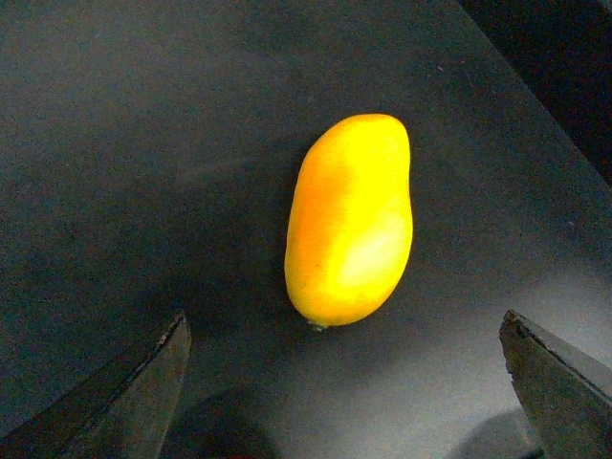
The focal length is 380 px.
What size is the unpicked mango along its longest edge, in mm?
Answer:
109 mm.
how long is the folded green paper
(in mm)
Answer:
No folded green paper in view, so I can't say.
